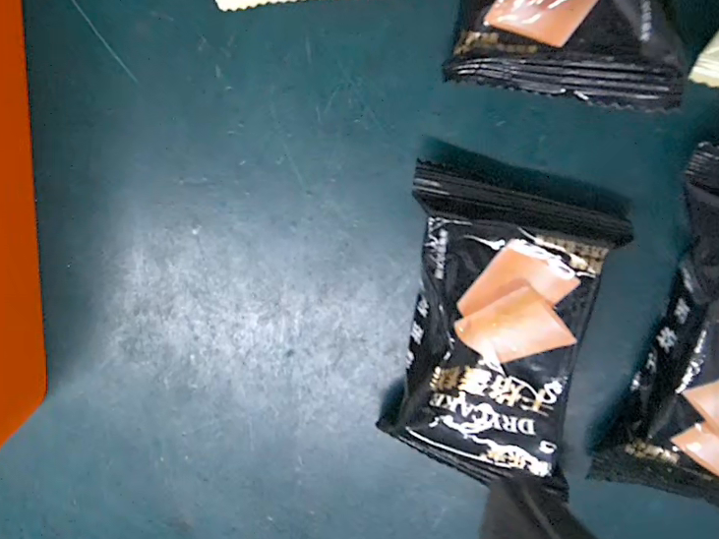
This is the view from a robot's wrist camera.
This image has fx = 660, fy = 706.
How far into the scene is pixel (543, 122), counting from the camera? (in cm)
18.9

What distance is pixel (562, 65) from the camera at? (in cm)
17.1

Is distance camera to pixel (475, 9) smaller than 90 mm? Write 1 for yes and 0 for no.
0

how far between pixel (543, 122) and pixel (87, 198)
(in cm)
14.5

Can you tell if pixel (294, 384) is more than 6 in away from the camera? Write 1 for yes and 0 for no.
1

